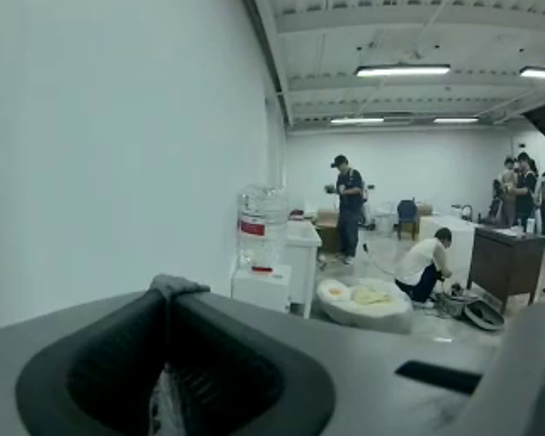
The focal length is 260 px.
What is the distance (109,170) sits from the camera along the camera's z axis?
1.342ft

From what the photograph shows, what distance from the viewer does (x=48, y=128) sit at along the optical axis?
25.5 centimetres

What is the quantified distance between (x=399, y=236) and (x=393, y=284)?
3.26 m

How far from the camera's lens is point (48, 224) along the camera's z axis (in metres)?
0.28

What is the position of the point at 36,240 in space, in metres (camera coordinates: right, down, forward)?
(-0.319, 0.049, 0.261)

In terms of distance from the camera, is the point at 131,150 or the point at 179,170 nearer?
the point at 131,150

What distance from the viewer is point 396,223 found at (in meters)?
5.97

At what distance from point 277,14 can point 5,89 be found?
105.75 inches

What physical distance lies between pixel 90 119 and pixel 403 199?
6375 millimetres

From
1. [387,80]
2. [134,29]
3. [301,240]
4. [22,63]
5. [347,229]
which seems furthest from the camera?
[347,229]

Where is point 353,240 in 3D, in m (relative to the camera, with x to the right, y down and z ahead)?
(1.379, 0.384, 4.680)

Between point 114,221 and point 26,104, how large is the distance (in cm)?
28.2

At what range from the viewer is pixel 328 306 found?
2.63 m

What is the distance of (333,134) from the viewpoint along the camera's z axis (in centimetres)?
528.2

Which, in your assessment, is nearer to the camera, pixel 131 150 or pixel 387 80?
pixel 131 150

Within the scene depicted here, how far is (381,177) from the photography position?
18.943 feet

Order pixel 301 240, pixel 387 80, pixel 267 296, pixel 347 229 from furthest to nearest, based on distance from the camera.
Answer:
pixel 347 229
pixel 387 80
pixel 301 240
pixel 267 296

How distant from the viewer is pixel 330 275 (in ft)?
12.43

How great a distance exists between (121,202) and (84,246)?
0.426 feet

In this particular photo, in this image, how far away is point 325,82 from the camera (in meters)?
3.86

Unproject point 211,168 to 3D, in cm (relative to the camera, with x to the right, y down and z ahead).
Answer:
(-23.6, -19.4, 100.0)

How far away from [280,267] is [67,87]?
1401mm

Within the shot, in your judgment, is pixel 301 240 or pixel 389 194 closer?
pixel 301 240
